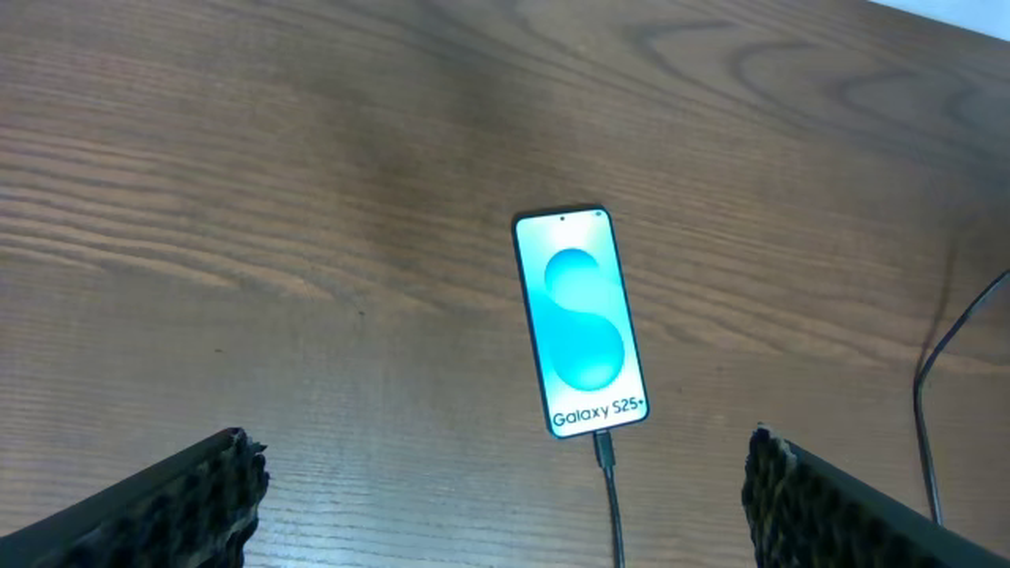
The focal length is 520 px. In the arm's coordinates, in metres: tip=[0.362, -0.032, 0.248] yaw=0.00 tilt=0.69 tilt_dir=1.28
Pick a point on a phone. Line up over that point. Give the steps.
Phone: at (594, 396)
Going straight down, the gripper lands at: (416, 410)
Gap right in the picture ≈ 0.121 m
Gap up in the picture ≈ 0.010 m
Picture right, in the arm's axes = (cos(yaw), sin(yaw)) = (cos(0.00), sin(0.00)) = (1.000, 0.000)
Picture up, in the arm's axes = (-sin(yaw), cos(yaw)) = (0.000, 1.000)
Move = gap right × picture right + gap up × picture up = 0.121 × (1.000, 0.000) + 0.010 × (0.000, 1.000) = (0.121, 0.010) m
New position = tip + move = (0.362, -0.032) + (0.121, 0.010) = (0.483, -0.022) m
Length of the move = √(0.121² + 0.010²) = 0.121 m
Lined up before moving (within 0.02 m)? 0.121 ≥ 0.02, so no
